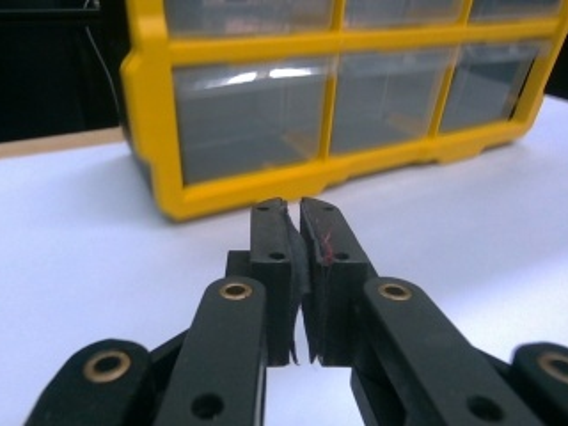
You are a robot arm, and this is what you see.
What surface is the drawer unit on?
It is on a plain white surface.
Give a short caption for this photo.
A black gripper points towards a yellow organizer with clear drawers on a white surface.
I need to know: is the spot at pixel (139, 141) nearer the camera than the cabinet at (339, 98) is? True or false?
True.
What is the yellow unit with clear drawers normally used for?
It is normally used for storing and sorting small items.
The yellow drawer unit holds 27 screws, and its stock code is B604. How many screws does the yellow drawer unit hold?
The yellow drawer unit holds 27 screws.
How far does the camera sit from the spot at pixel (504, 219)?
Somewhere near 30.5 cm.
